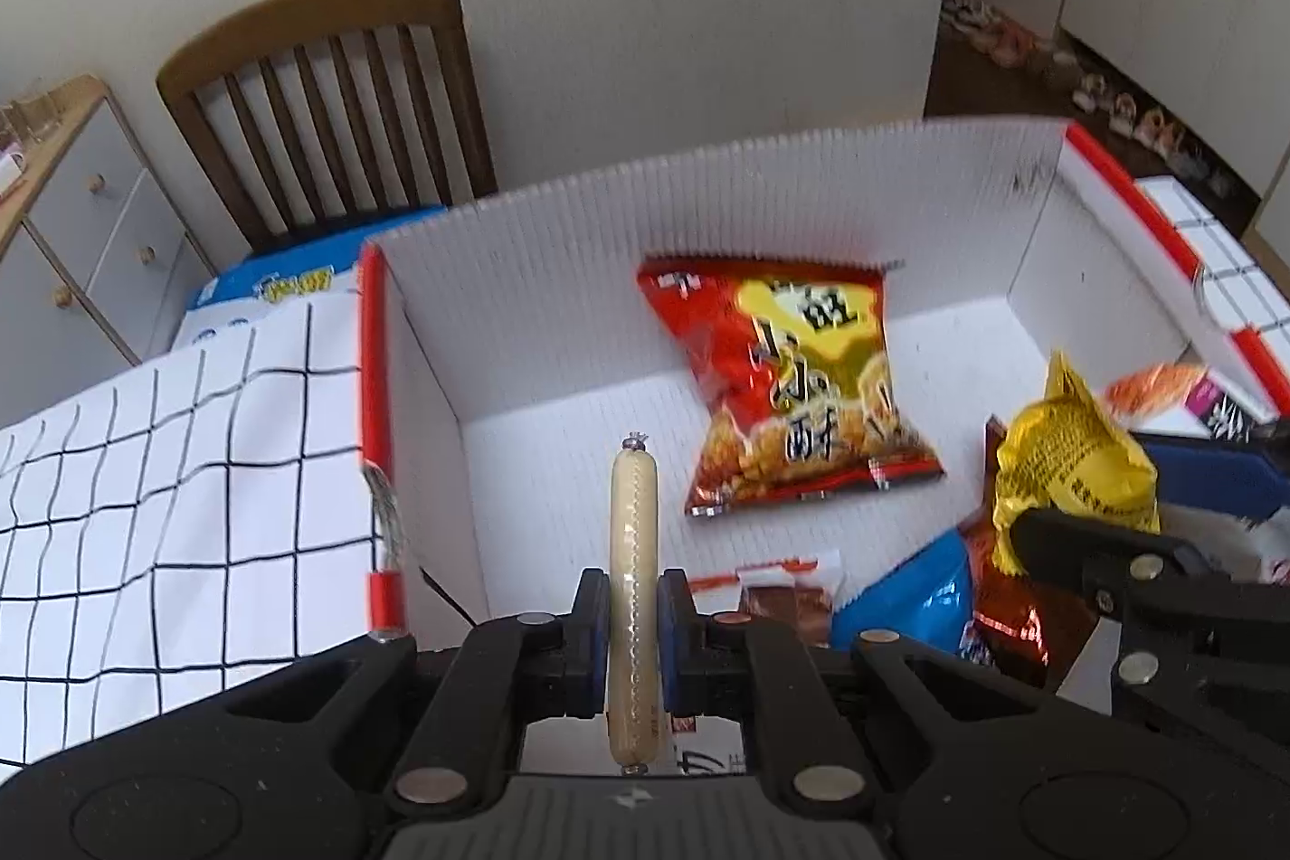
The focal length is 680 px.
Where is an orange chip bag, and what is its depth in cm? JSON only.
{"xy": [782, 341], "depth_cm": 21.8}
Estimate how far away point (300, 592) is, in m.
0.248
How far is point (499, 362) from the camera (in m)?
0.259
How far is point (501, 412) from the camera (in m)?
0.282
